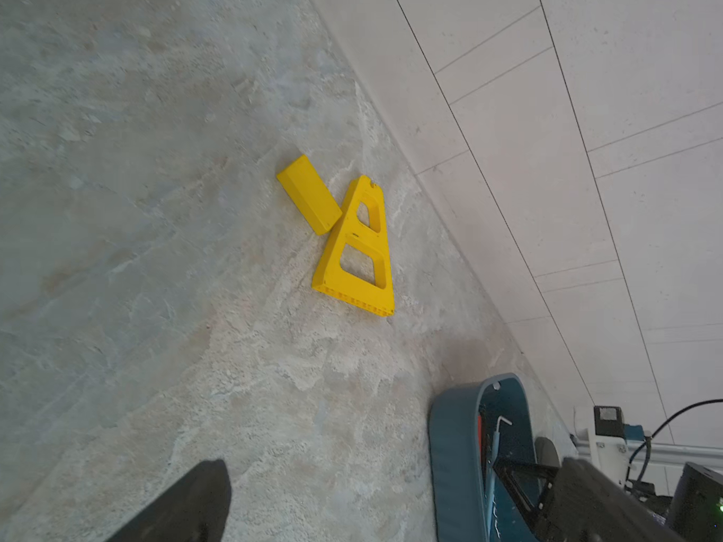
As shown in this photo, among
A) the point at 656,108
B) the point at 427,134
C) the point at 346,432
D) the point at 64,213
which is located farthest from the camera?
the point at 427,134

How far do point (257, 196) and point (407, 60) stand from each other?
0.247 m

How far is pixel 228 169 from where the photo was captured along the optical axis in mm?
270

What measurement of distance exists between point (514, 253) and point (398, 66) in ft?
0.993

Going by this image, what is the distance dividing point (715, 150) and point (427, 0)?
1.091 feet

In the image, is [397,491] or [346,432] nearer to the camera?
[346,432]

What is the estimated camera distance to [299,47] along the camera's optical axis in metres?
0.350

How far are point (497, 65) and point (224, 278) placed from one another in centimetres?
33.8

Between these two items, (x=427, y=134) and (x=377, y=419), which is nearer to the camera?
(x=377, y=419)

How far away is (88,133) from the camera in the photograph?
213mm

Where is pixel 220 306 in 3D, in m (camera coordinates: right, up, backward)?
(-0.092, -0.022, -0.248)

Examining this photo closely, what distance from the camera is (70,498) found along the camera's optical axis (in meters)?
0.181

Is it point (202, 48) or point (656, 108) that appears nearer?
point (202, 48)

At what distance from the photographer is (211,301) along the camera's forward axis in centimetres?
24.5

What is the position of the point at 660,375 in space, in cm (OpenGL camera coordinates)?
(53.8, -17.6, -58.6)

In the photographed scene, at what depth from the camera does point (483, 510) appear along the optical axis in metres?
0.326

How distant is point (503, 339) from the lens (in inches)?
22.95

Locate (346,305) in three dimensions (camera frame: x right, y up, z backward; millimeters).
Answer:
(-12, -31, -332)

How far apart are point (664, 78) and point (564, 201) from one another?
0.514ft

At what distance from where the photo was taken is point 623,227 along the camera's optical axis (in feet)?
1.422

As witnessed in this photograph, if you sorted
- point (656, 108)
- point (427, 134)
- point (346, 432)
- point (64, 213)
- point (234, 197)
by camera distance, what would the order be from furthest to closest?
point (427, 134), point (656, 108), point (346, 432), point (234, 197), point (64, 213)

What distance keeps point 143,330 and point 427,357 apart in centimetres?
28.9

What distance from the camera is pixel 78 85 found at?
8.46 inches
